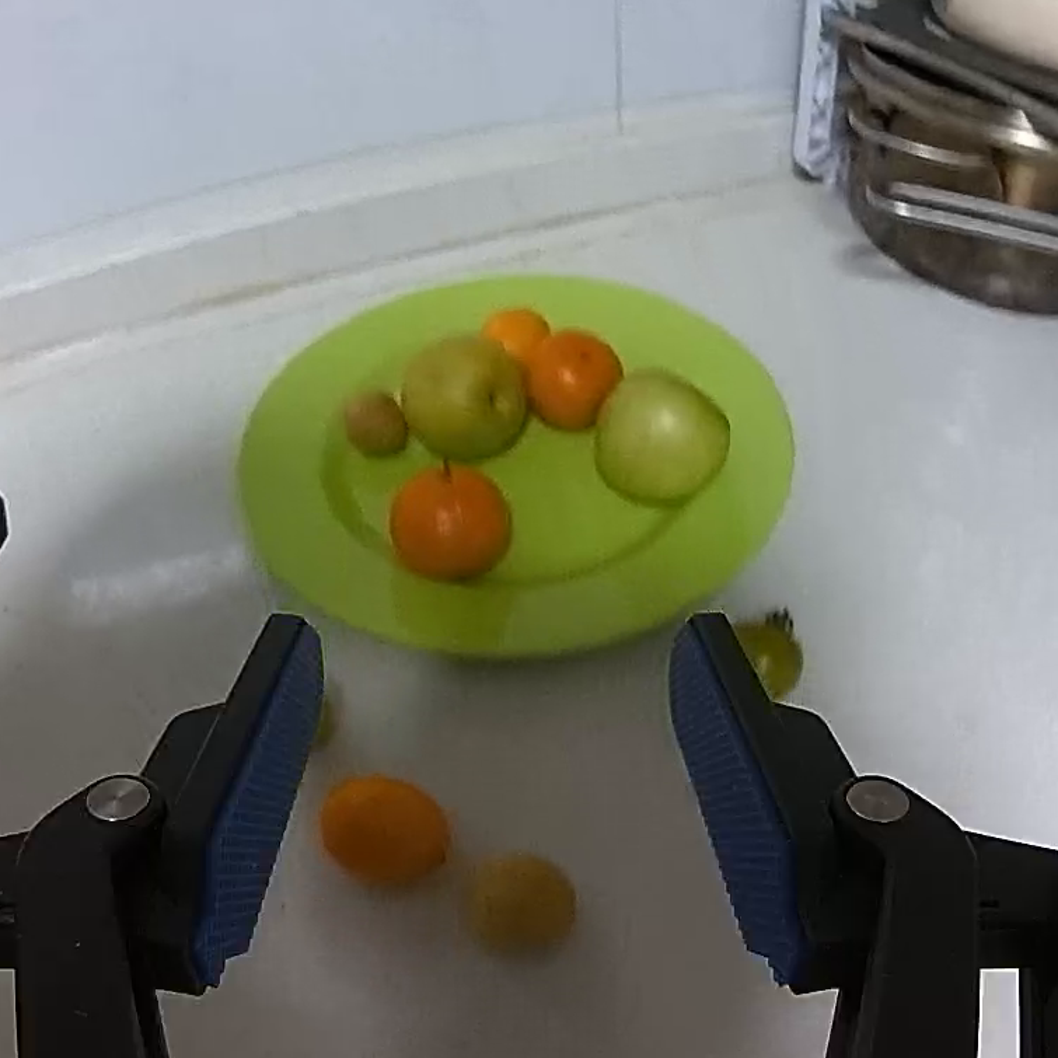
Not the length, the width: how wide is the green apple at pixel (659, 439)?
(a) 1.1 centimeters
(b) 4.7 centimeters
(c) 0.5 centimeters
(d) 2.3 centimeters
b

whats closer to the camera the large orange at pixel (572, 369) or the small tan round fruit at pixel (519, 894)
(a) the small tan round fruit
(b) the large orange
a

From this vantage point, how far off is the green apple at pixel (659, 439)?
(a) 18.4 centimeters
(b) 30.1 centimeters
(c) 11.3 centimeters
b

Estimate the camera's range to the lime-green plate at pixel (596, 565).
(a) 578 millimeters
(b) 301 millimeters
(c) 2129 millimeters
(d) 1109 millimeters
b

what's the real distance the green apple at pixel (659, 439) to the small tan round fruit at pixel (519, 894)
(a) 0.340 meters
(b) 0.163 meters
b

